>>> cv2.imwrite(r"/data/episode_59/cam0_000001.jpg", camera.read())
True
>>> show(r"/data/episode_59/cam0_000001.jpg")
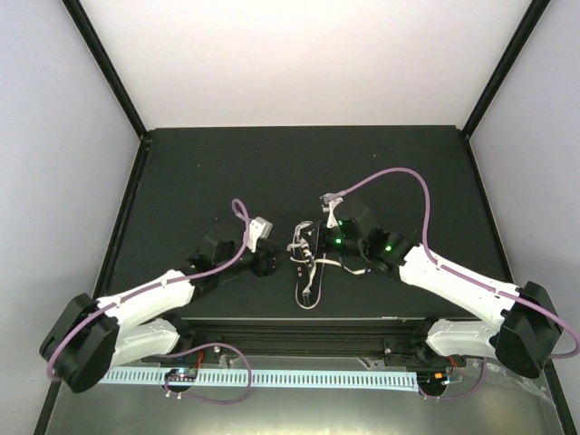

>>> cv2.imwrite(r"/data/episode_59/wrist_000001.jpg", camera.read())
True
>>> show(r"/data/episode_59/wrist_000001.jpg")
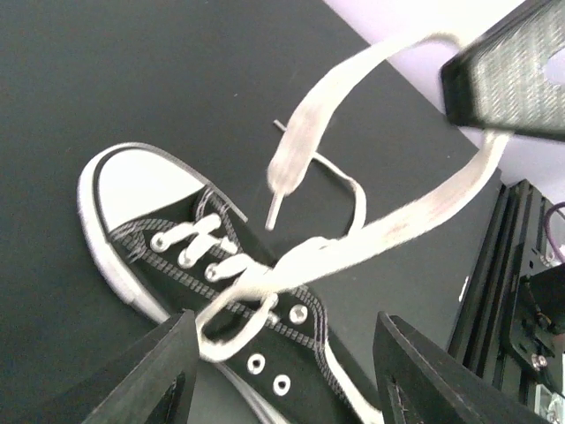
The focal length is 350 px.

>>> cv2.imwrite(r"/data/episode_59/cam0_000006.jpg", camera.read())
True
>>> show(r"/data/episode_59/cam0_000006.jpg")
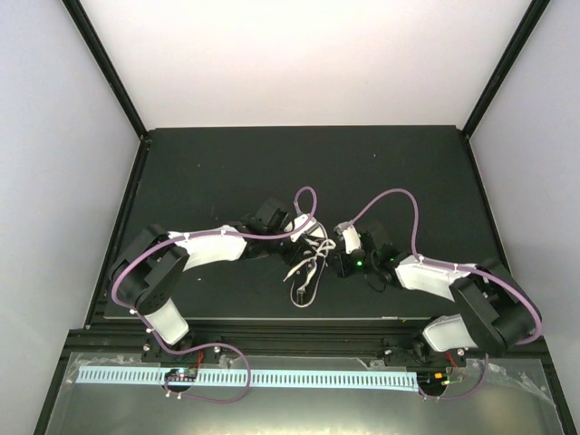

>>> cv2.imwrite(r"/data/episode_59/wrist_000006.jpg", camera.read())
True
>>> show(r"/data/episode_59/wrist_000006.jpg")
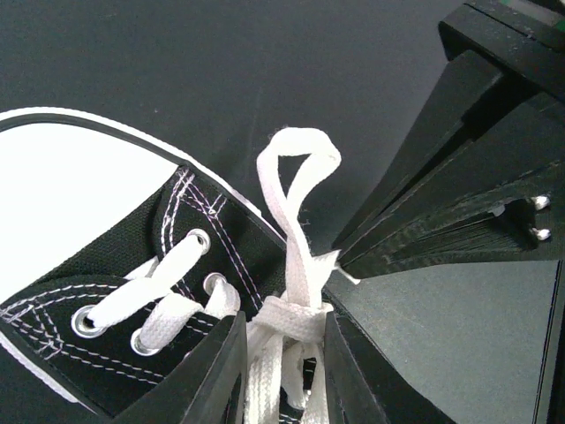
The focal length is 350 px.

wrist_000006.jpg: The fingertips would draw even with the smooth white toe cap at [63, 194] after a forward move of 1 inch.
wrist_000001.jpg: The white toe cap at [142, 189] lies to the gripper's left.
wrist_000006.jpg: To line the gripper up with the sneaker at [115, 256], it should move 2 inches to the left and 1 inch up.
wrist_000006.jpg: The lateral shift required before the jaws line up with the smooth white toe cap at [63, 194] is 3 inches to the left.
